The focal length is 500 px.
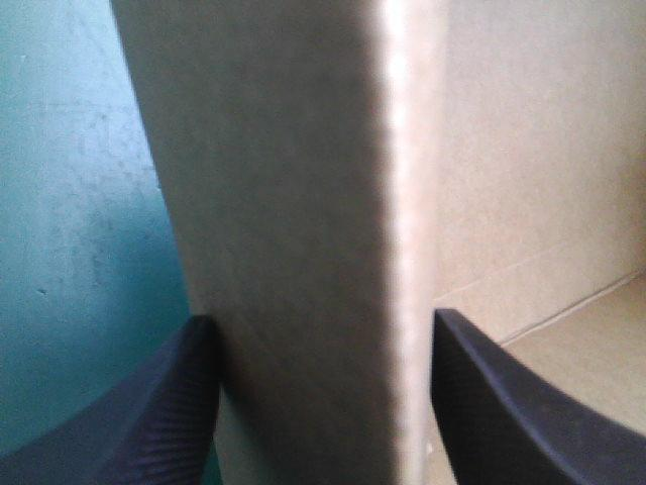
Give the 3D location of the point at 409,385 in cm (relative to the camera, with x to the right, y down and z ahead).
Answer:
(1.5, 2.8, 8.5)

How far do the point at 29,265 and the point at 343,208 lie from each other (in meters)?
0.216

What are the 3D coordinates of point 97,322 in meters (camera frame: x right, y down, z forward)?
(-0.108, 0.052, 0.246)

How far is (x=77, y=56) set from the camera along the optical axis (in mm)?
261

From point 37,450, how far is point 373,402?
5.0 cm

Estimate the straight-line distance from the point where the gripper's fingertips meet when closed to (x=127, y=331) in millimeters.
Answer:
165

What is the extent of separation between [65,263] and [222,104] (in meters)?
0.196

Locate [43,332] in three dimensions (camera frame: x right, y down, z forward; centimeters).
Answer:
(-12.9, 5.4, 23.6)

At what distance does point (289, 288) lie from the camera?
0.290 feet

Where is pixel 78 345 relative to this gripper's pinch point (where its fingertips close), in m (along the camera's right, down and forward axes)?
(-0.117, 0.030, 0.121)

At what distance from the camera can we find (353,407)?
88 millimetres

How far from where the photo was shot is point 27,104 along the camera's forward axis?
24.8cm

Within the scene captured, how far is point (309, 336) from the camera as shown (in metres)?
0.089

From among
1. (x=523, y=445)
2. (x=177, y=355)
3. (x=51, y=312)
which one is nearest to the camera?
(x=523, y=445)

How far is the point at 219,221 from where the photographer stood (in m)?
0.099

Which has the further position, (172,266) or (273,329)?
(172,266)

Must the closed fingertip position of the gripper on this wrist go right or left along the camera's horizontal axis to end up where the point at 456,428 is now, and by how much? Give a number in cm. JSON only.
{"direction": "right", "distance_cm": 2.6}

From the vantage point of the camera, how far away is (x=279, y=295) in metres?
0.091

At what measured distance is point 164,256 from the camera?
0.866 ft

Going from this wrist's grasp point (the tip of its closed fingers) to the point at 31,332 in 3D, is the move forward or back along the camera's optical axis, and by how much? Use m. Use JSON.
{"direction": "forward", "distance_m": 0.114}

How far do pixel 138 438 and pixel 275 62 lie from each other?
0.057 meters

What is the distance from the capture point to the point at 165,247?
0.870 feet

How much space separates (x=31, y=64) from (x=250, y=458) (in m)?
0.224

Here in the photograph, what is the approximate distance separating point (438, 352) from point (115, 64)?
23.7 cm

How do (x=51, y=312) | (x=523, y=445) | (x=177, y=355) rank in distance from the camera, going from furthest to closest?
(x=51, y=312), (x=177, y=355), (x=523, y=445)

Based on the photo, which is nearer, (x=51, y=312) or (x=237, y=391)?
(x=237, y=391)

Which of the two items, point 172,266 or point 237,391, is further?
point 172,266
